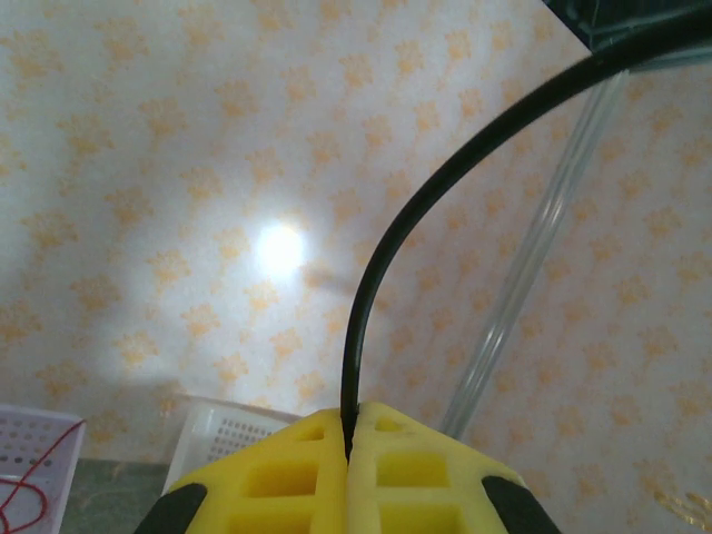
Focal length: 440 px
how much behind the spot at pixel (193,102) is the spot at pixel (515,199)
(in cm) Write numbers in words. twenty-nine centimetres
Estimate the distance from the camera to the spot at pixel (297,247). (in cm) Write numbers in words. sixty-eight centimetres
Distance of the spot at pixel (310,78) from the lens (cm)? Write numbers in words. sixty-two centimetres
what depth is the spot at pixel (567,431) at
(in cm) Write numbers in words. seventy-three centimetres
